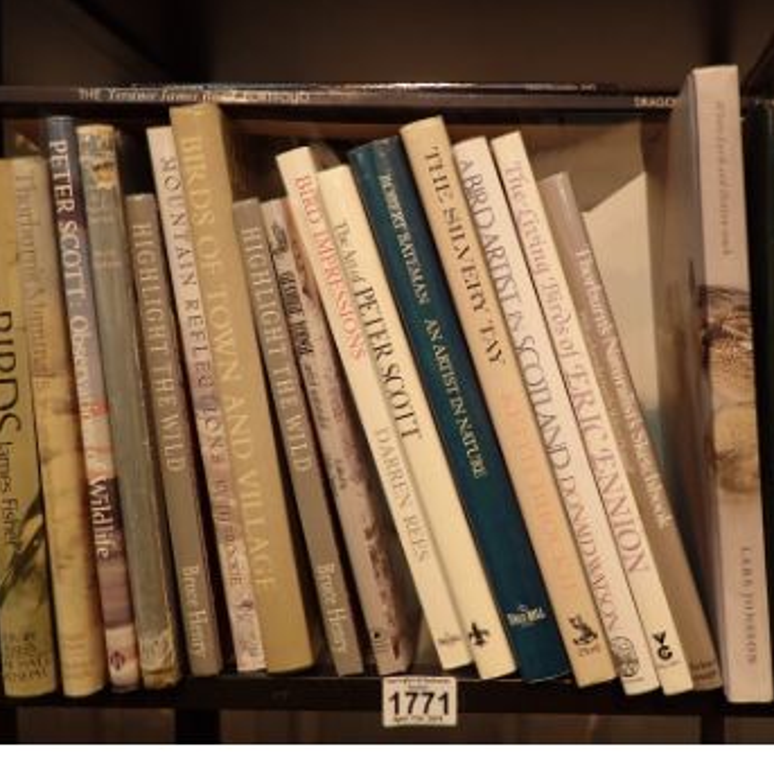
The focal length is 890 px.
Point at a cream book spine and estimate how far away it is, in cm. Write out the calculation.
Position in the image: (506, 398)
Opposite edges: (420, 122), (596, 682)
Apparent size = √((596 − 420)² + (682 − 122)²) = 587 px
True size ≈ 26.5 cm
Distance = focal length × true size ÷ apparent size = 890 × 26.5 ÷ 587 = 40.2 cm
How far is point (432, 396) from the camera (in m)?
0.405
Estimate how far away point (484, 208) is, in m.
0.405
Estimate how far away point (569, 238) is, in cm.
40.5
